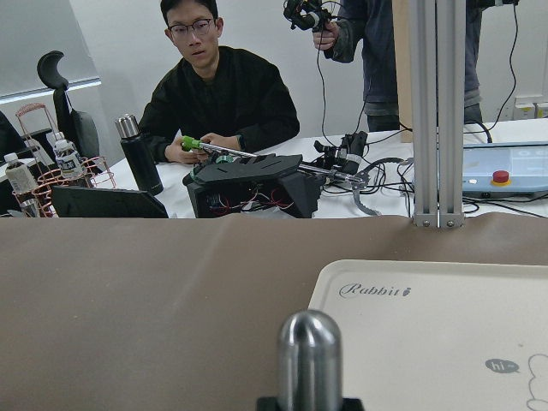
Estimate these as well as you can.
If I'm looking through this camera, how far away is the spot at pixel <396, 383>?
I'd estimate 15.0 inches.
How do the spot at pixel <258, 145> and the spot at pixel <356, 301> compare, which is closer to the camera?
The spot at pixel <356, 301> is closer to the camera.
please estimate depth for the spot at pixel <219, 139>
Close to 53.4 inches.
